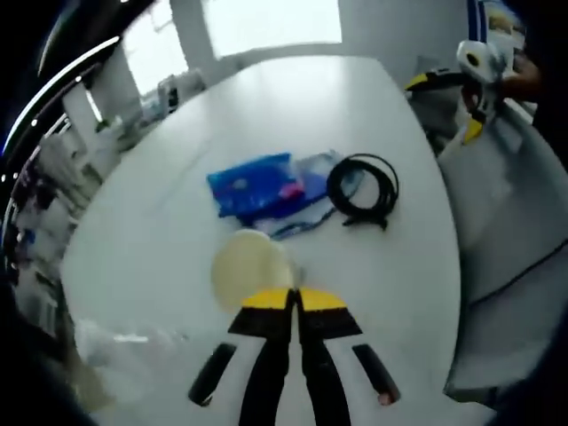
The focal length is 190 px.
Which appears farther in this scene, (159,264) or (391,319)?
(159,264)

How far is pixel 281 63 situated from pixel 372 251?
162.8 cm

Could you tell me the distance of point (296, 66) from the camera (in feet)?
3.42

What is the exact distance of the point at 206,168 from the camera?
15.55 inches

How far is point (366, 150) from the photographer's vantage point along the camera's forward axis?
349 mm

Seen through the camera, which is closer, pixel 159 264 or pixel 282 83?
pixel 159 264

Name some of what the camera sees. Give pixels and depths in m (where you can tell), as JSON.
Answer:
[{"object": "coiled black cable", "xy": [362, 188]}, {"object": "blue packet", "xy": [257, 185], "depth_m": 0.269}, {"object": "white table", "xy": [177, 240], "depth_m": 0.283}, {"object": "pale translucent cup", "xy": [251, 266], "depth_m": 0.121}]

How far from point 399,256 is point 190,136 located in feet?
2.17

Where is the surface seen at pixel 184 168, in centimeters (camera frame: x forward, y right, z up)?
(41.7, -27.4, 10.5)

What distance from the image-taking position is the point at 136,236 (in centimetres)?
30.4

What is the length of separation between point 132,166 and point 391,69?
2.51 m

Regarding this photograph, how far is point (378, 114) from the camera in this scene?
0.45m

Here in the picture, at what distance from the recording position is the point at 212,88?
3.351ft

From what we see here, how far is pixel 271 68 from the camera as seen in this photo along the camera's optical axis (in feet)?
3.61

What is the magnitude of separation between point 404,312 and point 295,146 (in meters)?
0.36

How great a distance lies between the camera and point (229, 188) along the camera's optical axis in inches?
10.19

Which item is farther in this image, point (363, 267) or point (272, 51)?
point (272, 51)

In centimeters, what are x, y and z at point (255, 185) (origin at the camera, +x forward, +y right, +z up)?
(26.9, -5.3, 3.6)
